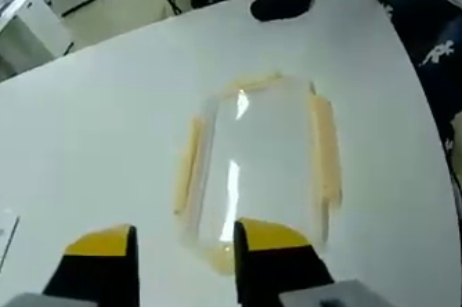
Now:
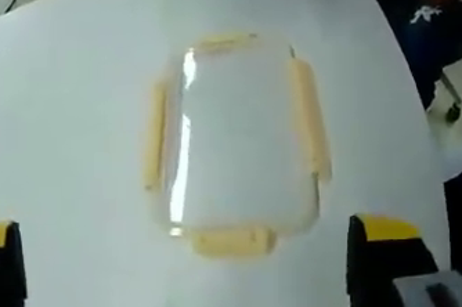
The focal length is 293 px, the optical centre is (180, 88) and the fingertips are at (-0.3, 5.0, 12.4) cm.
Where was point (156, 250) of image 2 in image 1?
[181, 269]
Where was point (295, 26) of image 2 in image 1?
[318, 66]
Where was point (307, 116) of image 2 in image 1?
[322, 148]
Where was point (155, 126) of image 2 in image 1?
[188, 158]
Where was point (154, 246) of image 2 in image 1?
[179, 265]
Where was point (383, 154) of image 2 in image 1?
[394, 183]
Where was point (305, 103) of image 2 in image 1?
[320, 135]
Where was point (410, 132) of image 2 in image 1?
[425, 164]
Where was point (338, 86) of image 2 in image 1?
[355, 120]
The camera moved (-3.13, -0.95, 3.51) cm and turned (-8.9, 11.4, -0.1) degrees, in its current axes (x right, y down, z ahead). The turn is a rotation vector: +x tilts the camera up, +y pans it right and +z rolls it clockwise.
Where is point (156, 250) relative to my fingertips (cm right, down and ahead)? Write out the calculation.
Match in image 1: (181, 269)
Lens distortion: too large to triangulate
Depth by eye ≈ 22.6 cm
Right of the camera ≈ -2.0 cm
Down from the camera ≈ 14.2 cm
From the fingertips = (right, down, depth) - fingertips = (-2.0, 14.2, 22.6) - (-0.3, 5.0, 12.4) = (-1.7, 9.2, 10.2) cm
Would the fingertips close on that exact spot? no
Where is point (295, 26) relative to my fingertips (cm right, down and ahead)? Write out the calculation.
Match in image 1: (318, 66)
Lens distortion: too large to triangulate
Depth by eye ≈ 31.4 cm
Right of the camera ≈ 13.3 cm
Down from the camera ≈ -7.1 cm
From the fingertips = (right, down, depth) - fingertips = (13.3, -7.1, 31.4) - (-0.3, 5.0, 12.4) = (13.6, -12.1, 19.0) cm
Would the fingertips close on that exact spot? no
